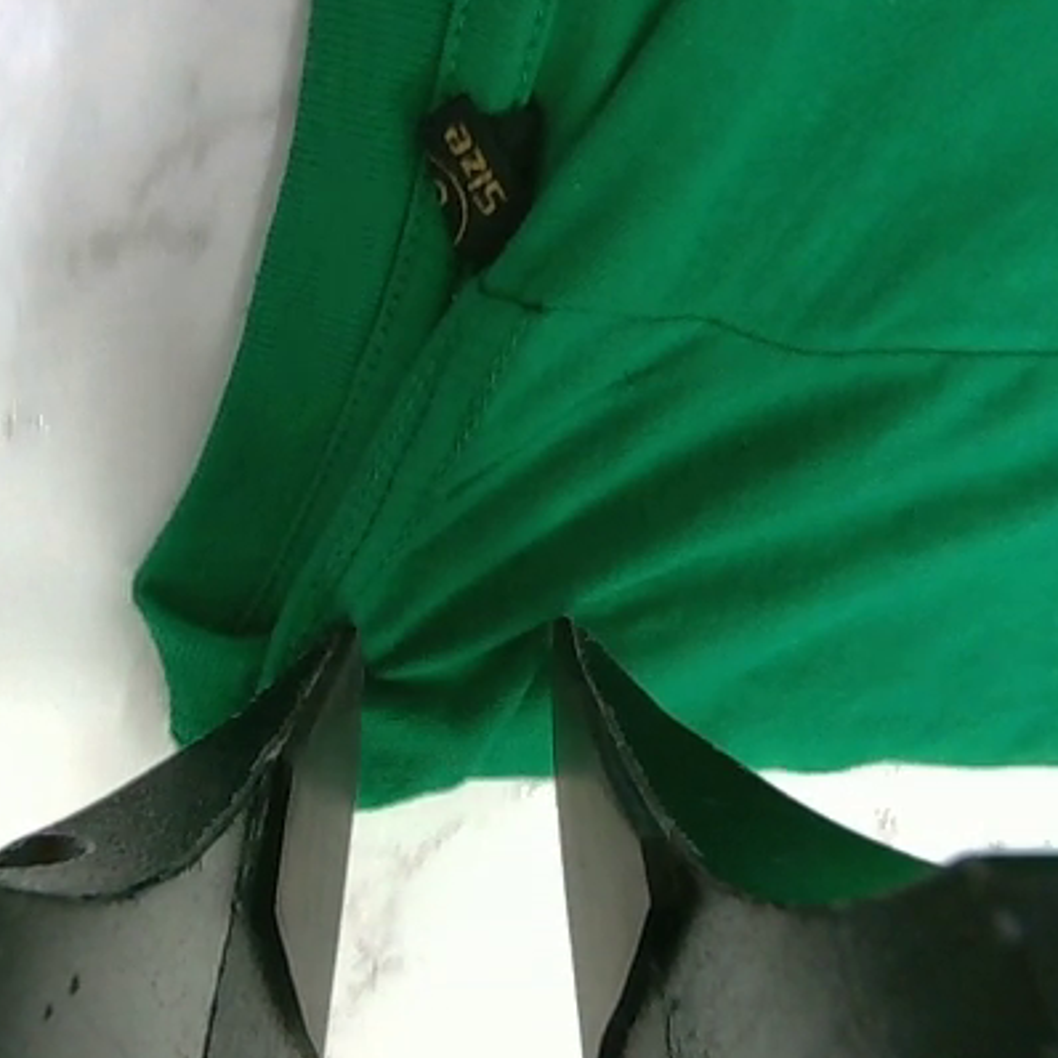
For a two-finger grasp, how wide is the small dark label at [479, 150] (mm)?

12 mm

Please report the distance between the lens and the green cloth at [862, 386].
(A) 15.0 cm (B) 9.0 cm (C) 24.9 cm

(A) 15.0 cm

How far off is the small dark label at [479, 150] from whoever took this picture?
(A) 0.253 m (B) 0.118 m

(B) 0.118 m

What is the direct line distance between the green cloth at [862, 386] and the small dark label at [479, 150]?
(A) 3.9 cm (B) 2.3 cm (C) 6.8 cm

(C) 6.8 cm

